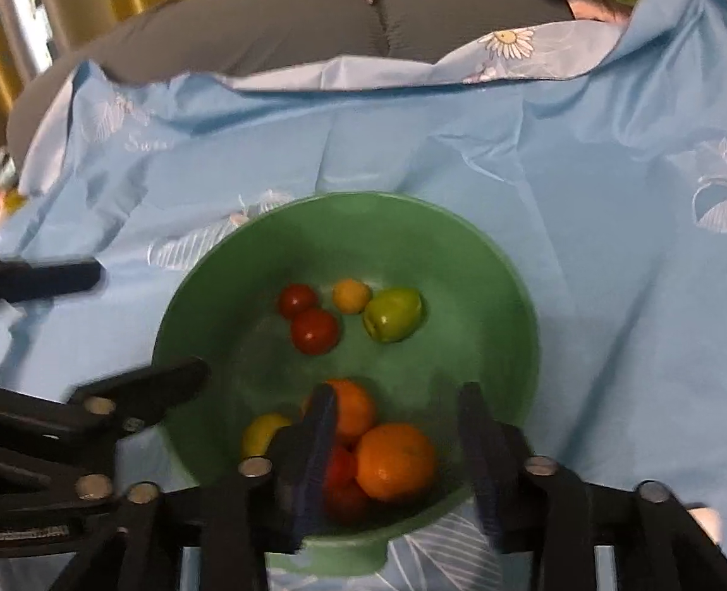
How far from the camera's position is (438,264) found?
9.79 inches

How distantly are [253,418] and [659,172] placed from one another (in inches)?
19.23

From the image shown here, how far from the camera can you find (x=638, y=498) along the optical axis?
5.6 centimetres

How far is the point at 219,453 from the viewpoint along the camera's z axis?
20.2 centimetres

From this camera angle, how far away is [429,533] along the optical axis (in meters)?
0.185

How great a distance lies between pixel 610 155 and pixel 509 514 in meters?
0.462

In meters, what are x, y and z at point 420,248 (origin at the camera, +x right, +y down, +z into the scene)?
(0.037, -0.030, 0.251)

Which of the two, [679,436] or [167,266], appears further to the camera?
[167,266]

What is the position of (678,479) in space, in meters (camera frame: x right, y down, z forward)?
(0.205, 0.125, 0.174)

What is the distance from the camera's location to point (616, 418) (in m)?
0.202

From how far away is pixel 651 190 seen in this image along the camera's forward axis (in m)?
0.337

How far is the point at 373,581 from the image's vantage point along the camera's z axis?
0.172m

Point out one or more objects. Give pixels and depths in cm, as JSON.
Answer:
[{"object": "green fruit", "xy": [395, 313], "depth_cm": 24.7}, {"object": "blue cloth", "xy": [624, 214], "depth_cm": 31.9}, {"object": "green bowl", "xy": [485, 264], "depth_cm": 21.4}]

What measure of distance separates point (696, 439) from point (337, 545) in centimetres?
25.1

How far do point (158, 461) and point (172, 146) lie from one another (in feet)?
1.504

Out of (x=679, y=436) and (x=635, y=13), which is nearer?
(x=679, y=436)

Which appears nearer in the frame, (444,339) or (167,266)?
(444,339)

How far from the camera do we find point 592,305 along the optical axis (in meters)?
0.261
